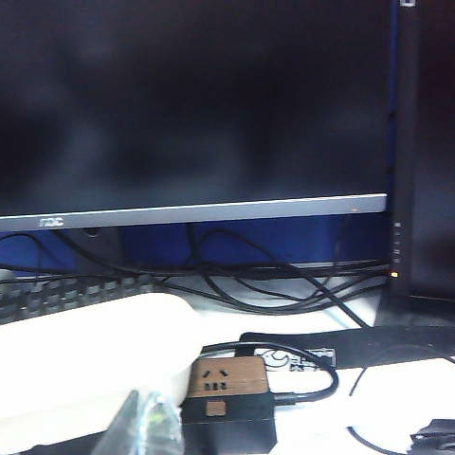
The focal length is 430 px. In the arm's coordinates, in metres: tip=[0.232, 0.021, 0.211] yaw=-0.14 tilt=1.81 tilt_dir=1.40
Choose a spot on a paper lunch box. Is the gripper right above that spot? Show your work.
Paper lunch box: pixel (56, 380)
Spot straight below the gripper: below the picture
Error right in the picture ~ -0.124 m
Error up in the picture ~ 0.226 m
Picture right, in the arm's axes = (cos(yaw), sin(yaw)) = (cos(-0.14), sin(-0.14)) = (0.990, -0.140)
Picture up, in the arm's axes = (-sin(yaw), cos(yaw)) = (0.140, 0.990)
Move = error right * picture right + error up * picture up = -0.124 * (0.990, -0.140) + 0.226 * (0.140, 0.990) = (-0.091, 0.241) m
New position = tip + move = (0.232, 0.021) + (-0.091, 0.241) = (0.141, 0.262) m
Length of the move = sqrt((-0.091)**2 + 0.241**2) = 0.258 m
Lined up (within 0.02 m)? 0.258 >= 0.02, so no
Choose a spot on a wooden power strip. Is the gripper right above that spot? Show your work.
Wooden power strip: pixel (227, 382)
Spot straight below the gripper: below the picture
Error right in the picture ~ 0.019 m
Error up in the picture ~ 0.208 m
Picture right, in the arm's axes = (cos(yaw), sin(yaw)) = (cos(-0.14), sin(-0.14)) = (0.990, -0.140)
Picture up, in the arm's axes = (-sin(yaw), cos(yaw)) = (0.140, 0.990)
Move = error right * picture right + error up * picture up = 0.019 * (0.990, -0.140) + 0.208 * (0.140, 0.990) = (0.048, 0.203) m
New position = tip + move = (0.232, 0.021) + (0.048, 0.203) = (0.280, 0.224) m
Length of the move = sqrt(0.048**2 + 0.203**2) = 0.209 m
Lined up (within 0.02 m)? 0.209 >= 0.02, so no
